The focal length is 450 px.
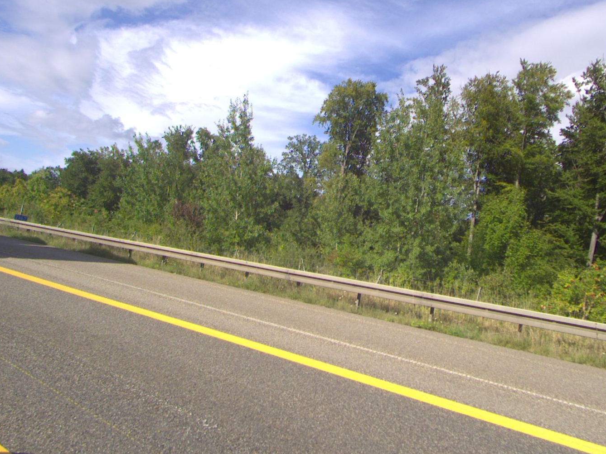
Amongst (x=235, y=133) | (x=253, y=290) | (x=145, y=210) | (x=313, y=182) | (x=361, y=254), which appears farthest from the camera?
(x=313, y=182)

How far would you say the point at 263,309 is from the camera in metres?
9.42

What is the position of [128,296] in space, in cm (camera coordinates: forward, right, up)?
(920, -345, -135)

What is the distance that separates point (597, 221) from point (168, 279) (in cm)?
4589

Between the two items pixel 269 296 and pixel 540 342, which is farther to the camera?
pixel 269 296

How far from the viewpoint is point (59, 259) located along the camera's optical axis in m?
14.4

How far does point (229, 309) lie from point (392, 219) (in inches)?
662

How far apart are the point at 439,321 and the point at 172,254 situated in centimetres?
938

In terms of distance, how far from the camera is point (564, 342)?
8627 mm

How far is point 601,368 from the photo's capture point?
7475 millimetres

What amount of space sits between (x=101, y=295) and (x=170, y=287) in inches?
91.8

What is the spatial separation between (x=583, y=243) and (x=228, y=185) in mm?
44309

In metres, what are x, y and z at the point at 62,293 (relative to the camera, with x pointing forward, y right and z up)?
(8.56, -4.40, -1.19)

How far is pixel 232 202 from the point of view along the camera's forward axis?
29465mm

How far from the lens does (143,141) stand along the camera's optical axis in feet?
127

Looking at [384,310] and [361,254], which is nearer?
[384,310]

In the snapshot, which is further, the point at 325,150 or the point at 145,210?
the point at 325,150

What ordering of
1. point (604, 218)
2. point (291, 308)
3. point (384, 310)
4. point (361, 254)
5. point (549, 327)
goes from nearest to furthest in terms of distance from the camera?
point (549, 327) → point (291, 308) → point (384, 310) → point (361, 254) → point (604, 218)

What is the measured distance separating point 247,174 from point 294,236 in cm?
967

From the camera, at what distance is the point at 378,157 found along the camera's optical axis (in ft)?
74.2

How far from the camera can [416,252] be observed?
2027 cm

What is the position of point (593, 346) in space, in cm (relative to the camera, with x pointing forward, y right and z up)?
(849, 586, -230)

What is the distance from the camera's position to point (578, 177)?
179ft
